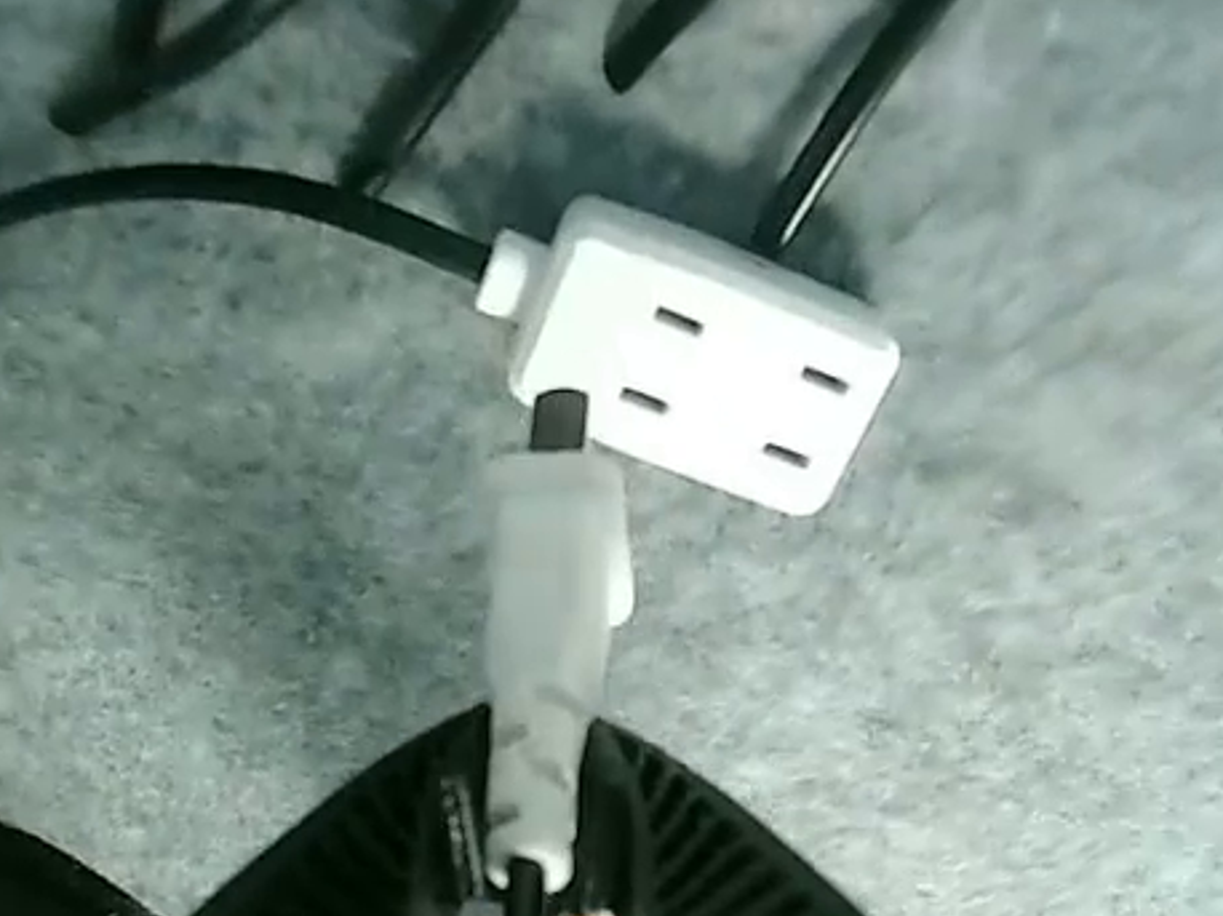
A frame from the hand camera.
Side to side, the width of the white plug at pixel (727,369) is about 3.2 cm.
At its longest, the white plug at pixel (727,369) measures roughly 5.7 cm.
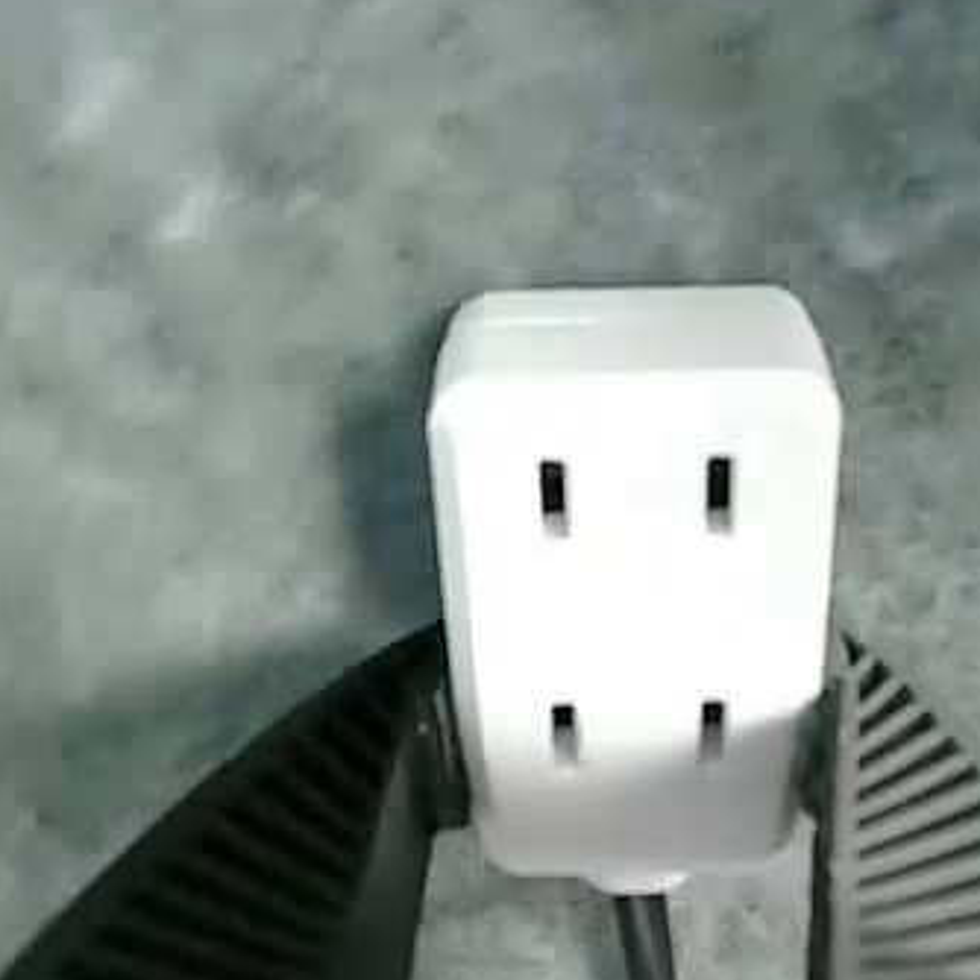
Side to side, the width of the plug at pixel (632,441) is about 3.1 cm.
